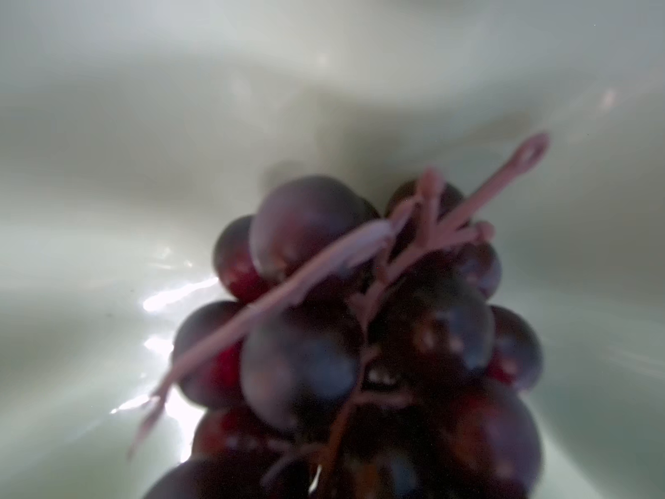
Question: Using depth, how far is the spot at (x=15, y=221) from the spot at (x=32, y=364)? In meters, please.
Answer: It's about 0.040 m.

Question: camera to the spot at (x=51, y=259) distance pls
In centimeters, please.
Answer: It's roughly 7.7 cm from the lens.

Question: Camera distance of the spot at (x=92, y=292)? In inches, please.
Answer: About 3.2 in.

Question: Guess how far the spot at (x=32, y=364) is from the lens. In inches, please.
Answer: About 3.3 in from the camera.

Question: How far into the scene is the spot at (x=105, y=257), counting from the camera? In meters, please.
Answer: I'd estimate 0.079 m.

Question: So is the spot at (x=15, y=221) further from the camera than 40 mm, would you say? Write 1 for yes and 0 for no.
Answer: 1

